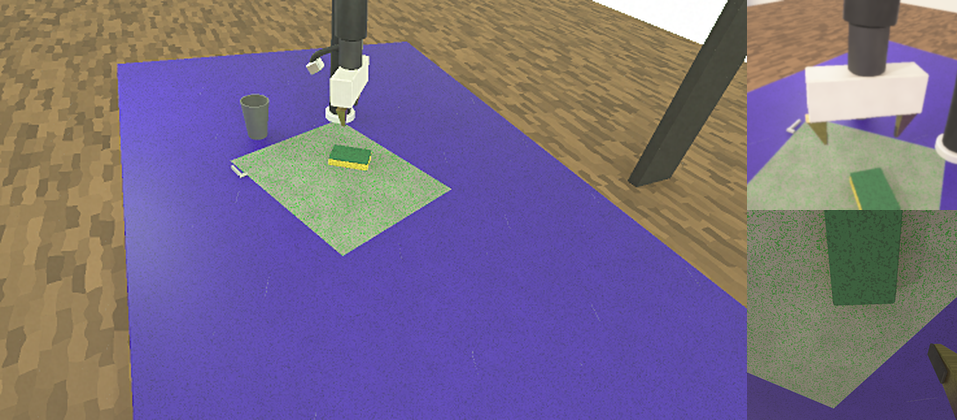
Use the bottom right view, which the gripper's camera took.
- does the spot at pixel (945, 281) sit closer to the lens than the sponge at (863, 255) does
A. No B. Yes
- A
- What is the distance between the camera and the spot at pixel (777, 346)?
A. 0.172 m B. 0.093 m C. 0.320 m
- C
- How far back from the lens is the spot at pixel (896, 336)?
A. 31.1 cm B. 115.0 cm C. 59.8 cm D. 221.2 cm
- A
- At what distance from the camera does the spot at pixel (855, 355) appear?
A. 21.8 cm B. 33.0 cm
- B
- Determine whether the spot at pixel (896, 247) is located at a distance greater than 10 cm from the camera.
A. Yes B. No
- A
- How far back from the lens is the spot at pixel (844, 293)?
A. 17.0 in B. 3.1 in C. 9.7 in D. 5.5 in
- C
